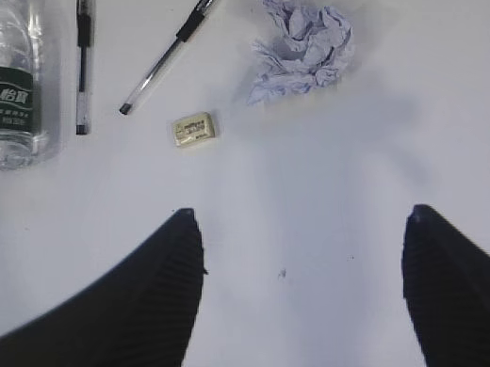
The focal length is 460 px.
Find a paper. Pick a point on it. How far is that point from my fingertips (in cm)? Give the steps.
Where the fingertips would meet: pixel (298, 220), depth ≈ 12.1 cm
Paper: pixel (302, 47), depth ≈ 37.0 cm
Forward = object depth - fingertip depth = 37.0 - 12.1 = 24.9 cm
Right of the fingertips ≈ 0.0 cm
Down from the fingertips ≈ -8.6 cm
Straight-line distance = √(forward² + right² + down²) = √(24.9² + 0.0² + (-8.6)²) = 26.3 cm
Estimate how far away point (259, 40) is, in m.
0.40
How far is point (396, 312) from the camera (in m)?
0.34
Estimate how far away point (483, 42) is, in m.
0.36
